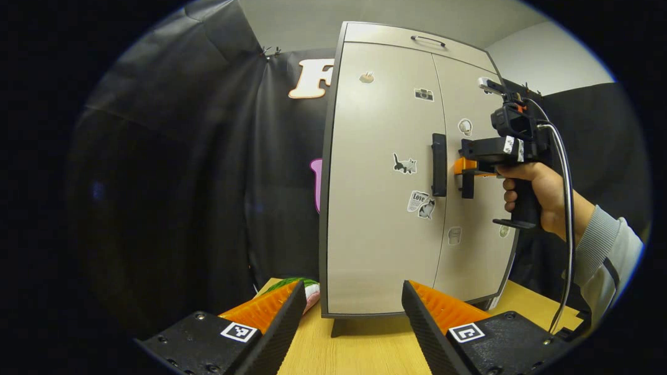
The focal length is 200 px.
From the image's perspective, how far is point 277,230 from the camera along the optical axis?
805 mm

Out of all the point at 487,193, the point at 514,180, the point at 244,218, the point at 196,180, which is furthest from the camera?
the point at 244,218

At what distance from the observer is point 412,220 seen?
1.227 feet

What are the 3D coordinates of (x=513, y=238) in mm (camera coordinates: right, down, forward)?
(497, 157, 364)

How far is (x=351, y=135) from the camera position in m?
0.38

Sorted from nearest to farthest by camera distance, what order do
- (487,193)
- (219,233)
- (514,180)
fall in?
(514,180) → (487,193) → (219,233)

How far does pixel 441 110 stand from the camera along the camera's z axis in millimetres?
375

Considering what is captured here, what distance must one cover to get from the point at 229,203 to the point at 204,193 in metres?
0.15

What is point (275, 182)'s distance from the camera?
0.80 meters

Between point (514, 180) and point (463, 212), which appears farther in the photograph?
point (463, 212)

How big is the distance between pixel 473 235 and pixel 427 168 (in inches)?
8.55

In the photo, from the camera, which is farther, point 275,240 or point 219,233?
point 275,240

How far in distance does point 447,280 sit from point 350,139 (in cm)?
43.4

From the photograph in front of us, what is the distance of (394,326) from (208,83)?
1040mm

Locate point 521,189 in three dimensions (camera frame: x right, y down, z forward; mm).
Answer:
(279, -1, 197)

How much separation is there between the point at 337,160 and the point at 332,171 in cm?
2.6

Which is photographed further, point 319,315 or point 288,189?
point 288,189

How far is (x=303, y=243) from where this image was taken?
804 mm

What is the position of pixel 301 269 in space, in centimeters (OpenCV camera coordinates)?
(-15.2, 40.9, 80.7)

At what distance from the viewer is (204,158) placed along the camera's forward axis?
53.1 cm

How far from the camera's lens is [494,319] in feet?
0.16

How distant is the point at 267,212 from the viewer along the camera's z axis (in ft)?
2.64

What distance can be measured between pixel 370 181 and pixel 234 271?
2.246ft
